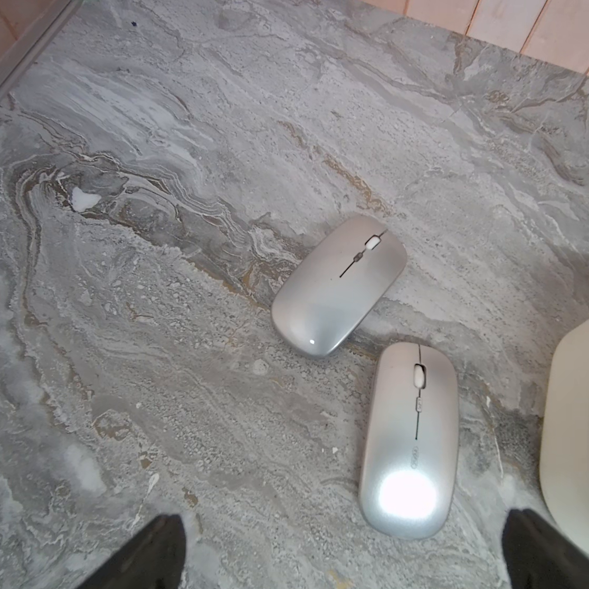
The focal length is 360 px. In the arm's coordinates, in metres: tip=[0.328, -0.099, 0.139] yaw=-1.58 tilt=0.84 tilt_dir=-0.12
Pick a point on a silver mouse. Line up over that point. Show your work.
Silver mouse: at (411, 450)
Where the gripper would land: (318, 492)
Offset right in the image ~ 0.051 m
Offset up in the image ~ 0.021 m
Image right, in the arm's axes = (cos(yaw), sin(yaw)) = (cos(-1.58), sin(-1.58)) = (-0.009, -1.000)
Image up, in the arm's axes = (-sin(yaw), cos(yaw)) = (1.000, -0.009)
Move = offset right * image right + offset up * image up = 0.051 * (-0.009, -1.000) + 0.021 * (1.000, -0.009) = (0.021, -0.051) m
New position = tip + move = (0.328, -0.099) + (0.021, -0.051) = (0.349, -0.150) m
Distance to move = sqrt(0.021**2 + (-0.051)**2) = 0.055 m
Already lined up (within 0.02 m)? 0.055 >= 0.02, so no
